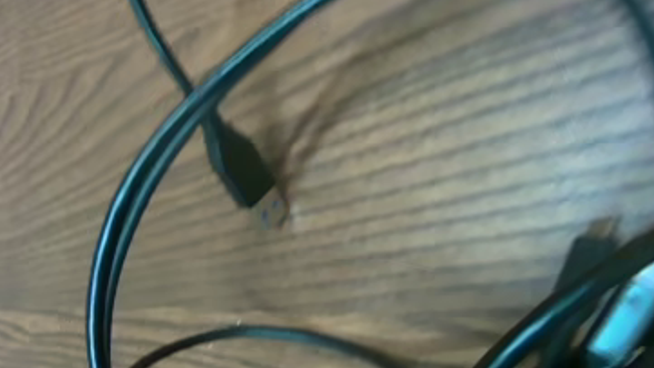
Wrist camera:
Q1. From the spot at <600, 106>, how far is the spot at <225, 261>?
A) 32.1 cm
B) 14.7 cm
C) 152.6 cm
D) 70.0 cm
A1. B

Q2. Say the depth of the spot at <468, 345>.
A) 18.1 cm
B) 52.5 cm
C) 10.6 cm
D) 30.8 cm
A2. A

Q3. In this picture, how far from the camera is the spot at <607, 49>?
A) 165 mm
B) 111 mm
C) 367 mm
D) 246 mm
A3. A

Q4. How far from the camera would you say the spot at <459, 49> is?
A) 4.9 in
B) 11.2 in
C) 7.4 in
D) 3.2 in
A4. C

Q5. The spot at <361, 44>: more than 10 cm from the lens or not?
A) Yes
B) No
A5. A

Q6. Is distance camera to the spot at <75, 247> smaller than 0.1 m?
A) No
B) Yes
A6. A

